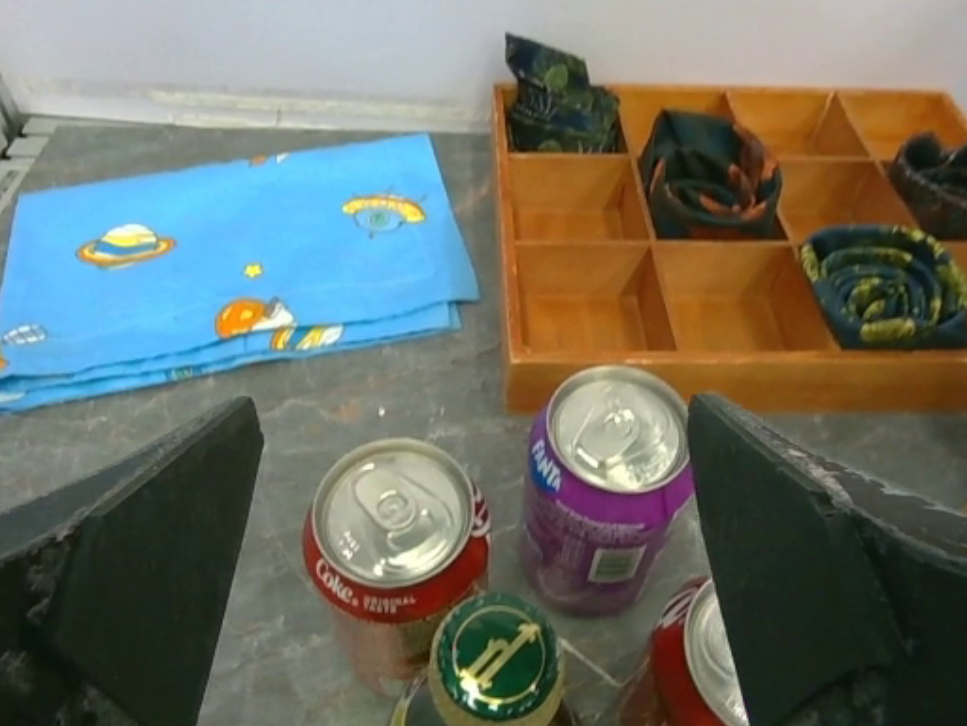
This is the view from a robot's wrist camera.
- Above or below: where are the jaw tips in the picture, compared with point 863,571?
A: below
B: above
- B
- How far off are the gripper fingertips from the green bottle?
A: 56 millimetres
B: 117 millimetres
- A
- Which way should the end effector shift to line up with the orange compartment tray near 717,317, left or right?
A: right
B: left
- A
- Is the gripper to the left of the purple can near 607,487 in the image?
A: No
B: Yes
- B
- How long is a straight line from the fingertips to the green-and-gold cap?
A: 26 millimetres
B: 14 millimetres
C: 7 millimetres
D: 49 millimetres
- D
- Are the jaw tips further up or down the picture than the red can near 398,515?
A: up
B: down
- A
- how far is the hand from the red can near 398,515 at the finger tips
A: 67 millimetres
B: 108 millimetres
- B
